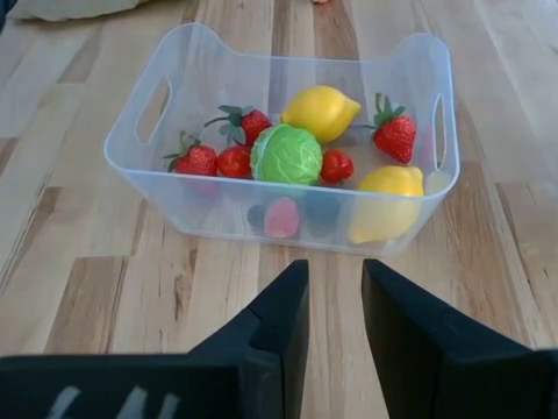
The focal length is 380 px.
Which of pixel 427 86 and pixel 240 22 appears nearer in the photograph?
pixel 427 86

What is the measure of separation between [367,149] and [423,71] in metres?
0.072

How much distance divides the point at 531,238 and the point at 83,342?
304mm

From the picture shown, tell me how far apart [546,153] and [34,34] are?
530 millimetres

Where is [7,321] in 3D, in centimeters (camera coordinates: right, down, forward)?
(-17.6, 7.3, 25.5)

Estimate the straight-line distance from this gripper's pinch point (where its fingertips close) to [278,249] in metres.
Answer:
0.159

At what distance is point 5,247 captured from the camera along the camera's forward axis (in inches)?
11.30

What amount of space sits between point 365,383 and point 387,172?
0.131 meters

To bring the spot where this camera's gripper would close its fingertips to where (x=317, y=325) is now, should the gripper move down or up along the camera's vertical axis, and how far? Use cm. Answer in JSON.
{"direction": "down", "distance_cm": 5.3}

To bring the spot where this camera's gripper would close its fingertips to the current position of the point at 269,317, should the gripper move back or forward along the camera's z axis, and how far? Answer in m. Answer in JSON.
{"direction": "back", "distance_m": 0.037}

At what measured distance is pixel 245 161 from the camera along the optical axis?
0.941 ft

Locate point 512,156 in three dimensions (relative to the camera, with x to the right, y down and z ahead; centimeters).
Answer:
(18.6, -4.2, 28.9)

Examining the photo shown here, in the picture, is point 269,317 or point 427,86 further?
point 427,86

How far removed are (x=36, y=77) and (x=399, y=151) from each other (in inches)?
14.35

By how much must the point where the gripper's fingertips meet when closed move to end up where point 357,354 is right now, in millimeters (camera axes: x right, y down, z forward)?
(29, 67, 115)

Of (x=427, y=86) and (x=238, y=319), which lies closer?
(x=238, y=319)

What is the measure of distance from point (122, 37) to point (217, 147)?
0.674 ft

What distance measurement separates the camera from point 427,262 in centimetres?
24.9

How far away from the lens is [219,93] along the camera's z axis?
1.128ft

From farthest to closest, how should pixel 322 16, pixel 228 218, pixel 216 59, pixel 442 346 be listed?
pixel 322 16, pixel 216 59, pixel 228 218, pixel 442 346

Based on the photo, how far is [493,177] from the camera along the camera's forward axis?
28.1 cm

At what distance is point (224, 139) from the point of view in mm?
326

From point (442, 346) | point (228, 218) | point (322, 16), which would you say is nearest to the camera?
point (442, 346)

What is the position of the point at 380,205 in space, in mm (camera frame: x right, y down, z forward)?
(55, -2, 202)

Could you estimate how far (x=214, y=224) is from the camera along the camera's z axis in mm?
258

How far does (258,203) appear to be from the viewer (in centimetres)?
22.3

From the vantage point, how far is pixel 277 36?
400 millimetres
